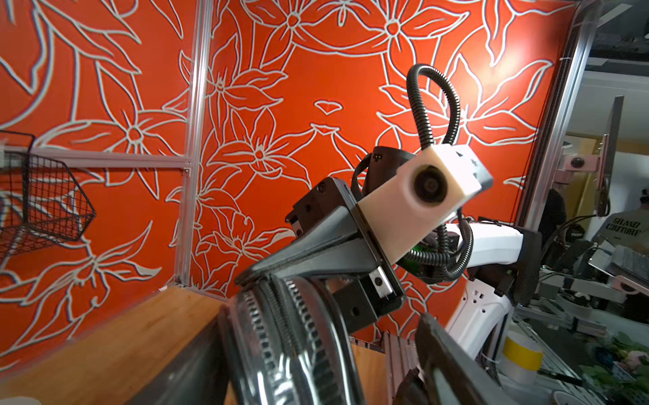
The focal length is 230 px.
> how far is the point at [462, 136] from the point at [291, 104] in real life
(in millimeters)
Roughly 502 mm.
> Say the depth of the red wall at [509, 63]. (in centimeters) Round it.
About 58 cm from the camera.
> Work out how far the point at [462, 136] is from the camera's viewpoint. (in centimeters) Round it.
It's 62 cm away.
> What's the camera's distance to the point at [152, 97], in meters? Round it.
About 0.63 m from the camera.
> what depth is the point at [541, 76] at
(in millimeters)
Roughly 569 mm.
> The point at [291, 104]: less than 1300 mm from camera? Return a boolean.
True
